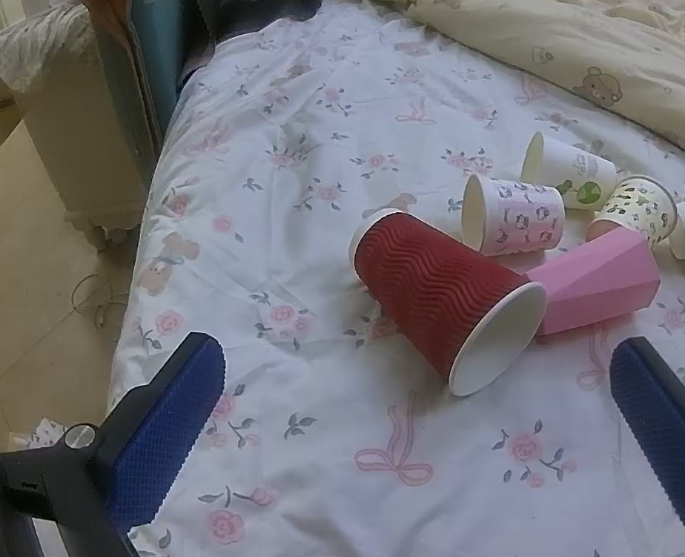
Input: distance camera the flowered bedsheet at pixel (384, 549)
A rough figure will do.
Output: around 0.23m
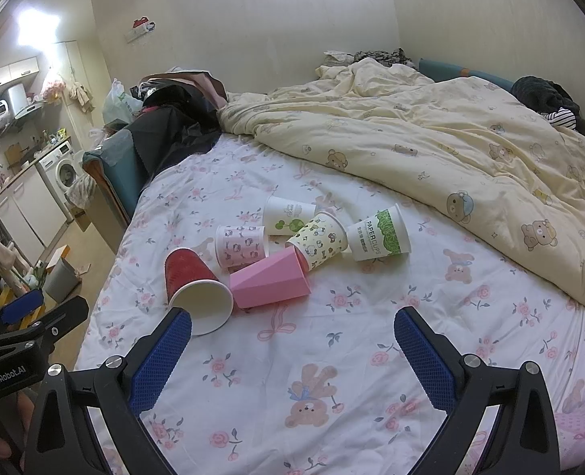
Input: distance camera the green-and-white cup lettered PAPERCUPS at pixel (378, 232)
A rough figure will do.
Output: around 0.32m
